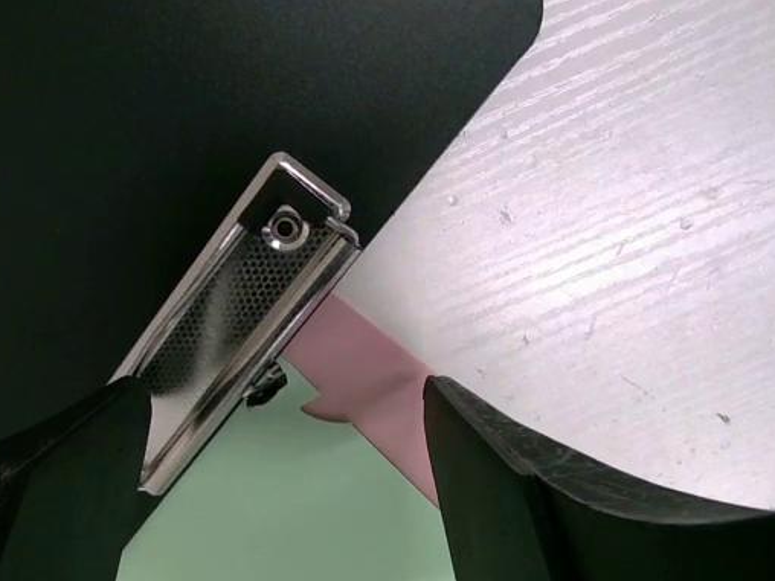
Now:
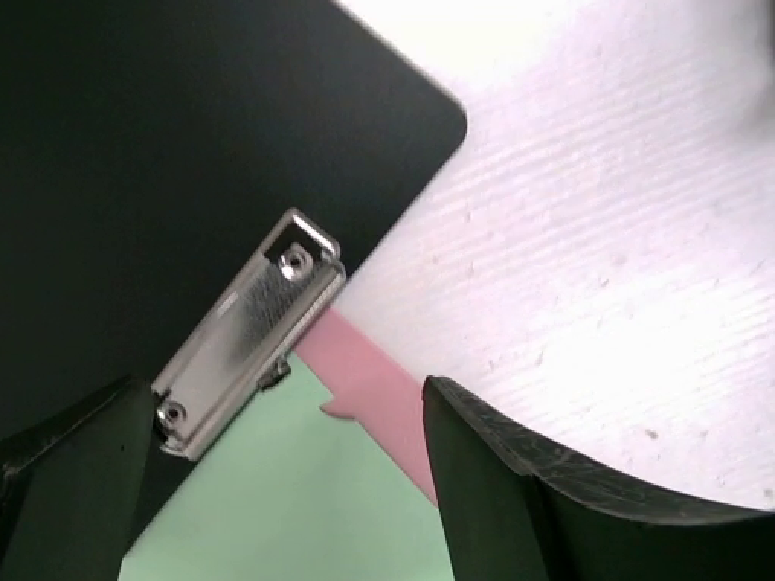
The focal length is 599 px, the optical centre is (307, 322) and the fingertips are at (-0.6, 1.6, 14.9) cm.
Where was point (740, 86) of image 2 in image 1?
out of view
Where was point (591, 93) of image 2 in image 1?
out of view
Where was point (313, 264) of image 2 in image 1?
[311, 232]
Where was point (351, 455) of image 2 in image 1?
[345, 460]
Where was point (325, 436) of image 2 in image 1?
[316, 442]
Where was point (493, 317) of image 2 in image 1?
[534, 280]
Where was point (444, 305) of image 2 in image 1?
[471, 266]
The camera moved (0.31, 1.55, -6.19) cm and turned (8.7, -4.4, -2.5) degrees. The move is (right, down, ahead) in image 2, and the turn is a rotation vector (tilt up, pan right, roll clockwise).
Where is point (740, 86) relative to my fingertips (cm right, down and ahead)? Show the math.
Same point in image 1: out of view, so can't triangulate
Estimated depth ≈ 18.0 cm
Right of the camera ≈ 13.2 cm
Down from the camera ≈ -7.2 cm
From the fingertips = (right, down, depth) - fingertips = (13.2, -7.2, 18.0) - (-0.6, 1.6, 14.9) = (13.8, -8.8, 3.1) cm
Between the fingers? no
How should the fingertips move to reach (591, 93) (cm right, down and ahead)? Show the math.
Same point in image 1: out of view, so can't triangulate
Estimated depth ≈ 18.3 cm
Right of the camera ≈ 8.8 cm
Down from the camera ≈ -7.1 cm
From the fingertips = (right, down, depth) - fingertips = (8.8, -7.1, 18.3) - (-0.6, 1.6, 14.9) = (9.4, -8.7, 3.4) cm
Between the fingers? no
